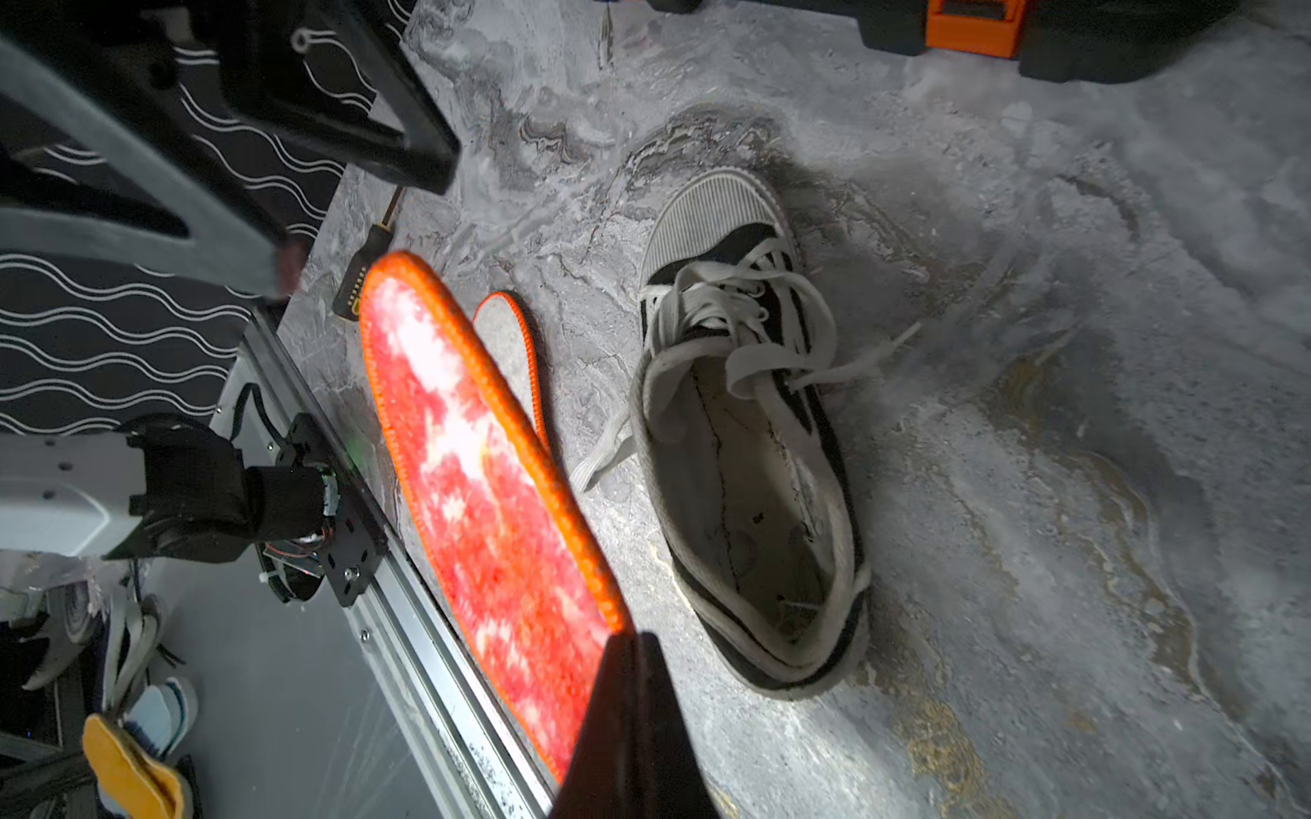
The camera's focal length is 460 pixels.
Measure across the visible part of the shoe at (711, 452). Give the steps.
Real size: about 22.4 cm
Edge pixels: (673, 193), (746, 684)
Apparent size = sqrt((746 - 673)^2 + (684 - 193)^2) = 496 px
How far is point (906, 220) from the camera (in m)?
0.23
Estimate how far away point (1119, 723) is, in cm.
17.4
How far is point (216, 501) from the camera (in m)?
0.35
